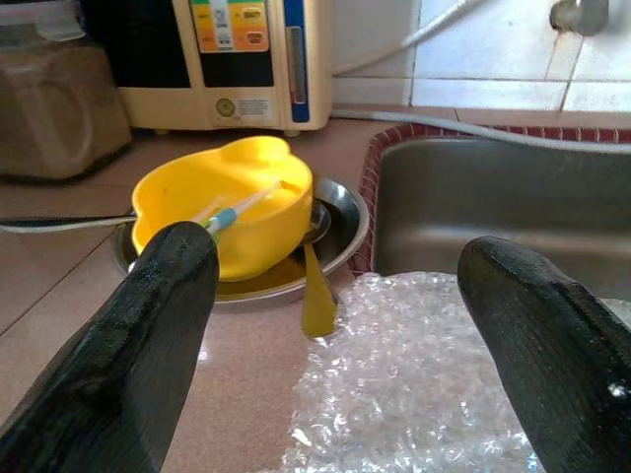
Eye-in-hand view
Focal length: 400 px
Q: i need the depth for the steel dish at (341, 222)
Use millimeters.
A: 278 mm.
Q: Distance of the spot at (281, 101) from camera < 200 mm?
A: Nope.
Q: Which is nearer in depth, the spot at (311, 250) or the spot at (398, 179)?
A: The spot at (311, 250).
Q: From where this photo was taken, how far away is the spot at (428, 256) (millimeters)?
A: 499 mm.
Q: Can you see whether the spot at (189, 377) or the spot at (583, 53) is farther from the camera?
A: The spot at (583, 53).
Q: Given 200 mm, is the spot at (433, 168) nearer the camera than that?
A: Nope.
